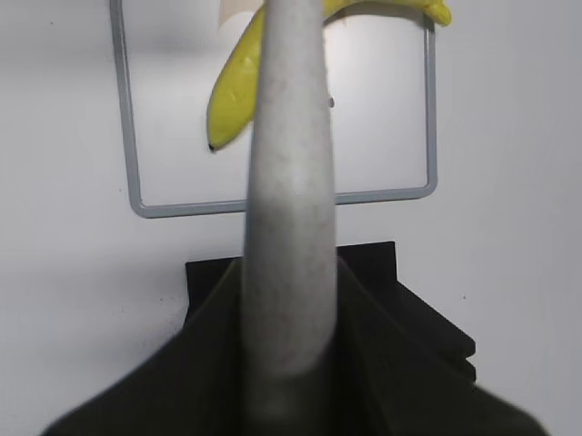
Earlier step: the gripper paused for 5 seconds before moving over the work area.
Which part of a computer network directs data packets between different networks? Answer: A router
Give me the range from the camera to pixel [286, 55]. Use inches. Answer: Somewhere near 3.3 inches.
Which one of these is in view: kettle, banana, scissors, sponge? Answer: Banana
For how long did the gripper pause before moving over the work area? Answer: It paused for 5 seconds.
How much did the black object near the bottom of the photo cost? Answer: I can't tell its price from a photo.
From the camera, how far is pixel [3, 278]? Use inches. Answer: 12.3 inches from the camera.
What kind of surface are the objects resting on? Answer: A plain, pale surface
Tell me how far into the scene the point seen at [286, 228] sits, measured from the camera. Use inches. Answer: I'd say 3.1 inches.
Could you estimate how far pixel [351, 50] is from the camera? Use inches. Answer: Depth: 12.4 inches.
